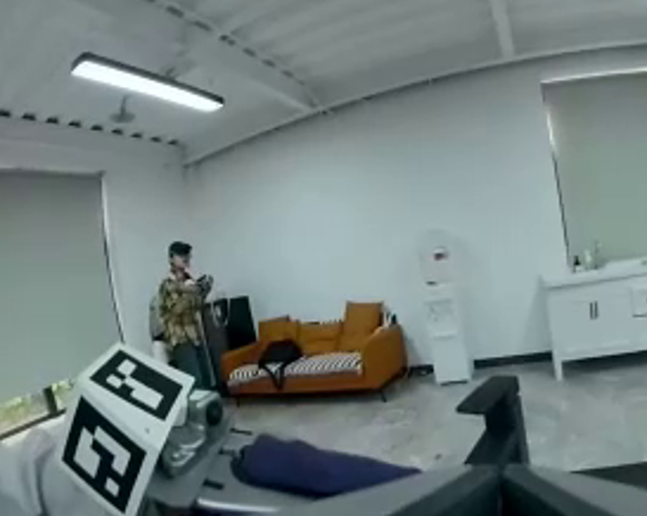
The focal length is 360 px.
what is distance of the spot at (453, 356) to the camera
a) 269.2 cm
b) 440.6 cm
a
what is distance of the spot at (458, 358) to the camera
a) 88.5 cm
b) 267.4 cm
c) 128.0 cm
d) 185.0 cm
b
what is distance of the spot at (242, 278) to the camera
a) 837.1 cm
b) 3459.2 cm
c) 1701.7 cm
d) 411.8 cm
d
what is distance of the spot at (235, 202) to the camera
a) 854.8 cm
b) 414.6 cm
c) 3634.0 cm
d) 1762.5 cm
b
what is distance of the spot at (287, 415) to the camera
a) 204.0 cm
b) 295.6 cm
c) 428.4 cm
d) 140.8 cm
b
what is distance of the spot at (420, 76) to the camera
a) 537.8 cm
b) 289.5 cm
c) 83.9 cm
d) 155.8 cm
b
